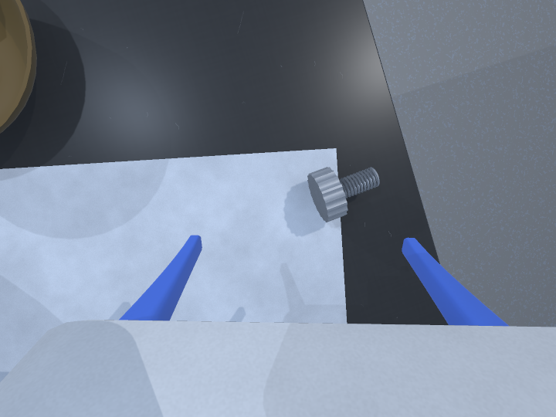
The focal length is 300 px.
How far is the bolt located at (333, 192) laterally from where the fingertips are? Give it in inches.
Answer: right 1.3 in
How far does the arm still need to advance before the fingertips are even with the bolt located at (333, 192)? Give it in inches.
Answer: around 4.1 in
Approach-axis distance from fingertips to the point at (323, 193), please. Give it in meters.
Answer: around 0.103 m
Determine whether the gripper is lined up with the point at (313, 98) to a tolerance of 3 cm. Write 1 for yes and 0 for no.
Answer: 0
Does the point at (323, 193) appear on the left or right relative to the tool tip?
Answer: right
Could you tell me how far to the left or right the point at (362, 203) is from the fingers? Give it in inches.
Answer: right 2.8 in
